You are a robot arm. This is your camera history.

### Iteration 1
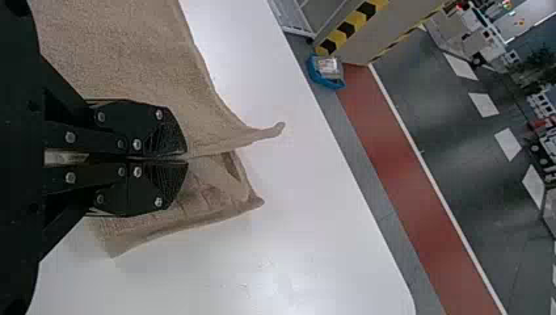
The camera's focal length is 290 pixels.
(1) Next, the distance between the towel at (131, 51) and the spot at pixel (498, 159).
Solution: about 5.91 m
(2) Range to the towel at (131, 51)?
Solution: about 0.30 m
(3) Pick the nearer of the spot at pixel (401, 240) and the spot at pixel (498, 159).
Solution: the spot at pixel (401, 240)
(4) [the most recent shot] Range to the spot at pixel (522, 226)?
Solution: about 3.92 m

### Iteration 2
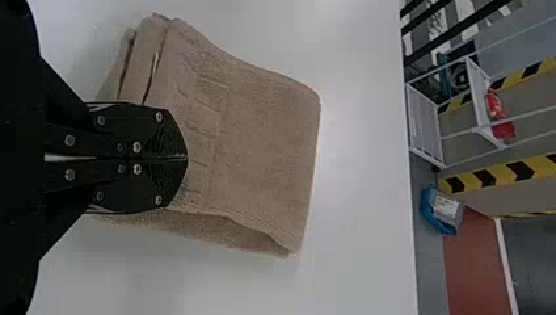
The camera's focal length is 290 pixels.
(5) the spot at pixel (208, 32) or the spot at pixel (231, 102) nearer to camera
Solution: the spot at pixel (231, 102)
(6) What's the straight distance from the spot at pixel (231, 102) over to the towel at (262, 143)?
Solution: about 0.05 m
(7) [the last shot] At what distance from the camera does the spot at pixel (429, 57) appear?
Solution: about 2.53 m
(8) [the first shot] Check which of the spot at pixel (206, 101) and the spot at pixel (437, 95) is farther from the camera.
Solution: the spot at pixel (437, 95)
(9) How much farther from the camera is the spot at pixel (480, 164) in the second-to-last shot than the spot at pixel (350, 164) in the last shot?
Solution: 3.58 m
